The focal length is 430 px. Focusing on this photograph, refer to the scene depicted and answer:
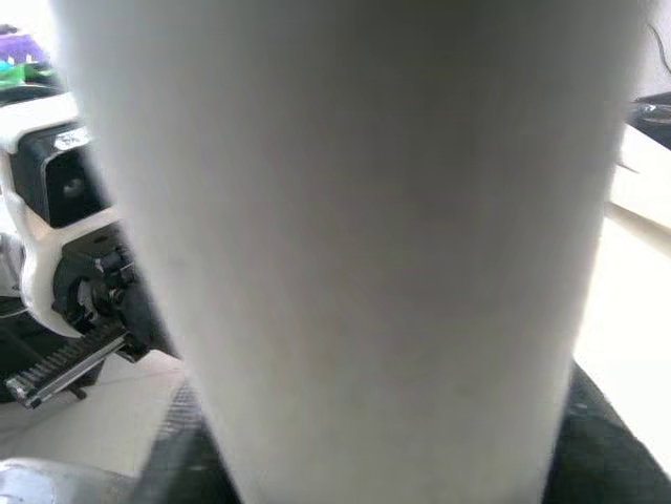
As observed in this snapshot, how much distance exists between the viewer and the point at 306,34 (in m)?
0.038

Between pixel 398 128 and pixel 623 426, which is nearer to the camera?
pixel 398 128

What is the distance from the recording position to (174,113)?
42 mm

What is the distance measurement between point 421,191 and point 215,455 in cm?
4.7

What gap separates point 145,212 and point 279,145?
19mm

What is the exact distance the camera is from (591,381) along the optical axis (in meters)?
0.064

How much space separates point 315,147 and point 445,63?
14mm

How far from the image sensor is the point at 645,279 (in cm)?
26.2

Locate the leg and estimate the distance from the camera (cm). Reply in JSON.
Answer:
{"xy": [356, 240], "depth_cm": 4.4}

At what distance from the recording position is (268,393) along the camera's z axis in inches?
2.15

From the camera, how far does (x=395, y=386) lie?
51 mm

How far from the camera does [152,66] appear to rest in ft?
0.135

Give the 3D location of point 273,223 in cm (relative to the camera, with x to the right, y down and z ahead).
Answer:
(-0.7, -0.2, 4.5)

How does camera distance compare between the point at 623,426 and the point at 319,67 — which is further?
the point at 623,426

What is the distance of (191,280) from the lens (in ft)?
0.168

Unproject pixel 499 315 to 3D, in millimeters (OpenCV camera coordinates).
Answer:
(19, 8, 49)
